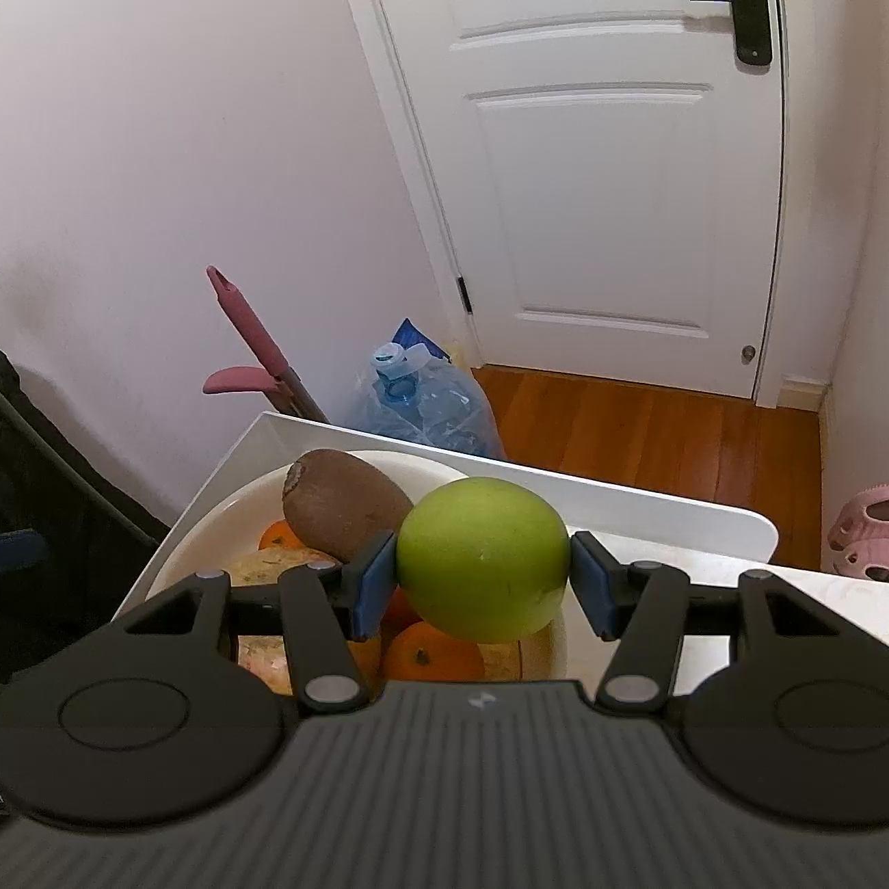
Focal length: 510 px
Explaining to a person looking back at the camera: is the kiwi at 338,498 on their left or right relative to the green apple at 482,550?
right
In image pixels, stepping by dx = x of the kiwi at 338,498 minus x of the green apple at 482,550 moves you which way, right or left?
left
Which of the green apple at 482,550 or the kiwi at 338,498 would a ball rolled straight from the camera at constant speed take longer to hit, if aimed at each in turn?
the kiwi
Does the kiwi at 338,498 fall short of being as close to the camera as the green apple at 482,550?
yes
